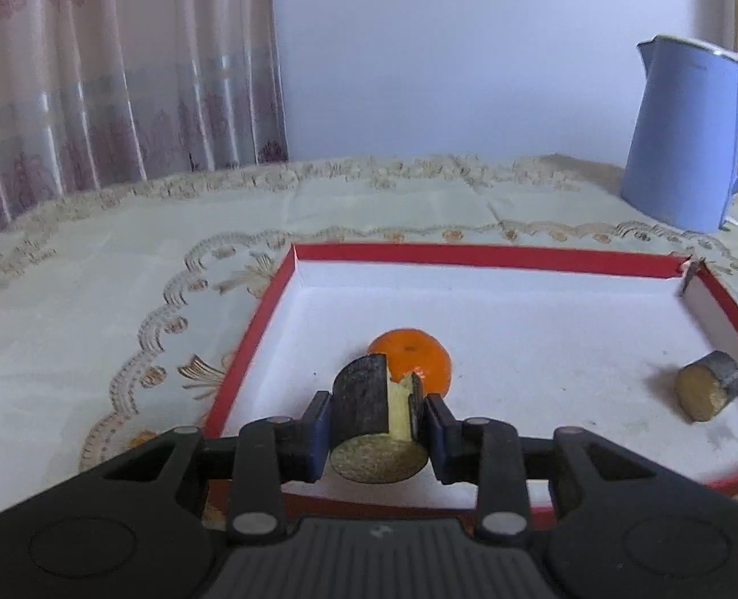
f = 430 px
Let me check the distance from the point at (541, 211) to the point at (448, 15). Give it in millimeters. Roughly is fine.
771 millimetres
Measure the point at (553, 319) to the point at (297, 505), straight line. Give it in millimeters. Roughly is fine.
201 millimetres
I need to know: is the point at (261, 106) over 2000 millimetres from the camera? (yes/no)
no
Find the distance between the point at (541, 211) and the camera. Give it in millimeters. Roughly is fine.
419 millimetres
Relative to the camera, is the point at (297, 505) nearer than the point at (456, 215)? (yes/no)
yes
